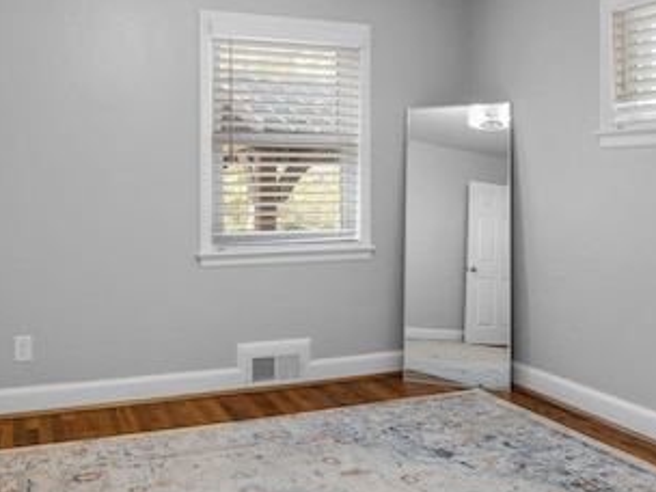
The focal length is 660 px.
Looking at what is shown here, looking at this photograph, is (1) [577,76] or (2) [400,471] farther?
(1) [577,76]

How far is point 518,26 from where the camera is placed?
4.07 meters

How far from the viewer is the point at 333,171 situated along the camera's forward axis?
13.7ft

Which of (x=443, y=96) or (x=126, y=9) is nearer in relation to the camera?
(x=126, y=9)

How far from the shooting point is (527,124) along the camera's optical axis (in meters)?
4.07

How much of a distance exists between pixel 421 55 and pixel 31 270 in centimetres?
277

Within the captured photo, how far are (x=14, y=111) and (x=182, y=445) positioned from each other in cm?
188

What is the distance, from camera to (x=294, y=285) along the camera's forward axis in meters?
4.08

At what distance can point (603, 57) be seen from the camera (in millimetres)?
3510

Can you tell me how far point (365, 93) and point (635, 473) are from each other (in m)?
2.44

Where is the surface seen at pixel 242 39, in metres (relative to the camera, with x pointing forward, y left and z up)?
(3.80, 0.51, 1.23)

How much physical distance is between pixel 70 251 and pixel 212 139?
101cm

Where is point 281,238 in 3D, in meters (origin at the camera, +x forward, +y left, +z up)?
(4.07, 0.30, 0.06)

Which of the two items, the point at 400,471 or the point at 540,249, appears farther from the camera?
the point at 540,249

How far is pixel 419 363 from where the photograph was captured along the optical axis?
4.31 m

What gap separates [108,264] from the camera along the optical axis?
3573mm

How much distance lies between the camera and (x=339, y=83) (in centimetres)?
414

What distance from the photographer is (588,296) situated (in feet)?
12.3

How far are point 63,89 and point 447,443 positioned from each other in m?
2.60

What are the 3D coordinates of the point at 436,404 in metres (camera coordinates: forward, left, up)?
(3.80, -0.56, -0.83)

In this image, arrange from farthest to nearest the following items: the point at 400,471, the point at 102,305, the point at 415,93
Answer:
the point at 415,93 > the point at 102,305 > the point at 400,471

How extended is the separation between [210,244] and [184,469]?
4.38ft

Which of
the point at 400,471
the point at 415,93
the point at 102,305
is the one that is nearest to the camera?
the point at 400,471
